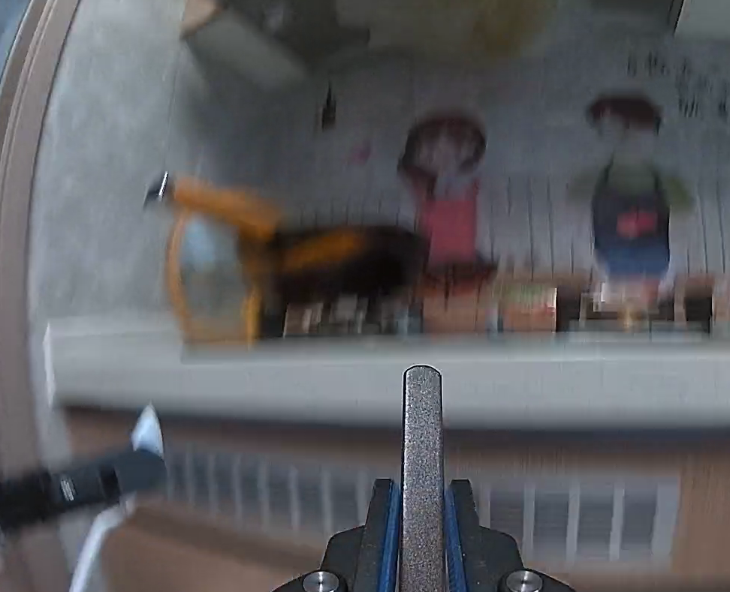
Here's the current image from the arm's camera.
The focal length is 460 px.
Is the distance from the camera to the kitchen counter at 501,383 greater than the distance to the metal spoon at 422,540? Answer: Yes.
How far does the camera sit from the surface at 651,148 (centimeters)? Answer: 78.2 centimeters.
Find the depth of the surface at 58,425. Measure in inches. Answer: 22.9 inches.
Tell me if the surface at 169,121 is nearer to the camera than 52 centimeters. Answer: No.
